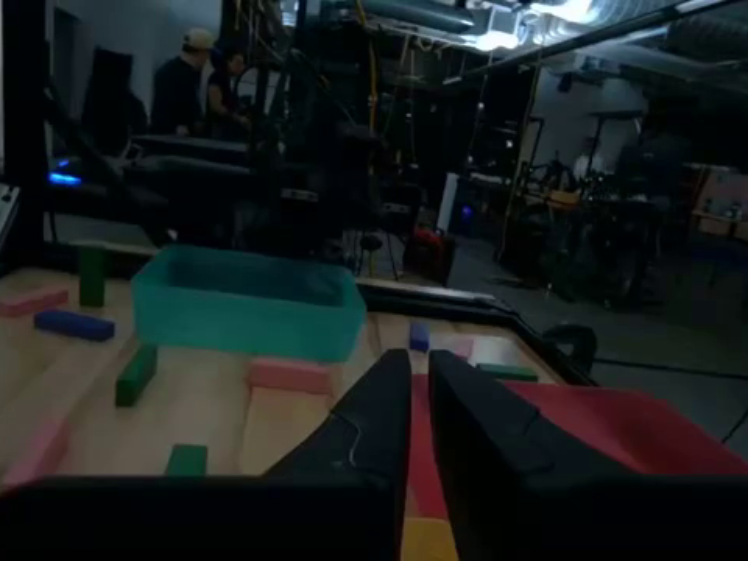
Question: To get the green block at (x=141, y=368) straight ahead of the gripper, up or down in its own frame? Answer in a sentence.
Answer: For pointing at the green block at (x=141, y=368), the required vertical shift in the gripper frame is down.

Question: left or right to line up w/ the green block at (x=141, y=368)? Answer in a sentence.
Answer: To center on the green block at (x=141, y=368), the arm must translate left.

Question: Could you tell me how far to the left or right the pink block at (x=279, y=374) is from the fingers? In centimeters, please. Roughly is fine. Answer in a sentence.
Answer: Laterally, the pink block at (x=279, y=374) lies away from the gripper tips by 10 cm to the left.

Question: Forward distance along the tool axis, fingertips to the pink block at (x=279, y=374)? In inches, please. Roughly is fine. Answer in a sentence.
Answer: Looking down the gripper's axis, the fingertips are behind the pink block at (x=279, y=374) by 13 in.

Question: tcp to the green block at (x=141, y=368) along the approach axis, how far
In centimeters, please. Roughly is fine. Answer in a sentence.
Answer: The forward distance from the fingertips along the gripper's axis to the green block at (x=141, y=368) is 30 cm.

